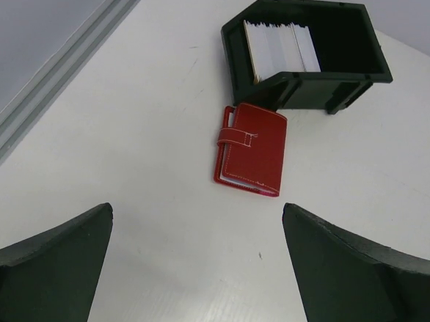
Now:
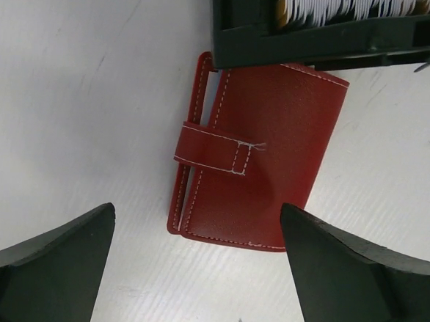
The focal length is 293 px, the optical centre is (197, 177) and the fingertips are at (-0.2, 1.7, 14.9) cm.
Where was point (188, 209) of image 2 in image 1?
[225, 162]
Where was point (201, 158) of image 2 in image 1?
[230, 138]
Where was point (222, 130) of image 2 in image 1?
[238, 128]
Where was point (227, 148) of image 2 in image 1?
[241, 135]
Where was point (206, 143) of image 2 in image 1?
[232, 132]
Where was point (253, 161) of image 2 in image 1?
[253, 141]
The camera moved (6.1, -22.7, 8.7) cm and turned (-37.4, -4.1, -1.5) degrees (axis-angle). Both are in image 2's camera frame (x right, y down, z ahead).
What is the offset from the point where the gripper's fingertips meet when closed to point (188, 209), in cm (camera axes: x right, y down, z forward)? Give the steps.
In image 1: (225, 162)
Lens distortion: small
With the camera's turn undone = (225, 162) rotated by (37.4, 4.1, 1.5) degrees = (263, -72)
Shift in y = -72 − 209 = -281 px
Pixels from centre = -72 − 177 = -249 px
Depth = (focal length × move down − pixels from centre × move ahead) ÷ shift = (293 × (-22.7) − (-249) × 8.7) ÷ (-281) = (-6651.1 − (-2166.3)) ÷ (-281) = -4484.8 ÷ (-281) = 16.0 cm
Right of the camera = (x − centre x) × depth ÷ focal length = (188 − 197) × 16.0 ÷ 293 = -0.5 cm
Down from the camera = (y − centre y) × depth ÷ focal length = (209 − 177) × 16.0 ÷ 293 = 1.7 cm
Offset = (right, down, depth) − fingertips = (-0.5, 1.7, 16.0) − (-0.2, 1.7, 14.9) = (-0.3, 0.0, 1.1) cm
Between the fingers? maybe
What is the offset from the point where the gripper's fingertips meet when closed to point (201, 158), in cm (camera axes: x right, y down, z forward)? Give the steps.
In image 1: (230, 138)
Lens distortion: small
With the camera's turn undone = (230, 138) rotated by (37.4, 4.1, 1.5) degrees = (275, -117)
Shift in y = -117 − 158 = -275 px
Pixels from centre = -117 − 177 = -294 px
Depth = (focal length × move down − pixels from centre × move ahead) ÷ shift = (293 × (-22.7) − (-294) × 8.7) ÷ (-275) = (-6651.1 − (-2557.8)) ÷ (-275) = -4093.3 ÷ (-275) = 14.9 cm
Right of the camera = (x − centre x) × depth ÷ focal length = (201 − 197) × 14.9 ÷ 293 = 0.2 cm
Down from the camera = (y − centre y) × depth ÷ focal length = (158 − 177) × 14.9 ÷ 293 = -1.0 cm
Offset = (right, down, depth) − fingertips = (0.2, -1.0, 14.9) − (-0.2, 1.7, 14.9) = (0.4, -2.7, 0.0) cm
Between the fingers? no
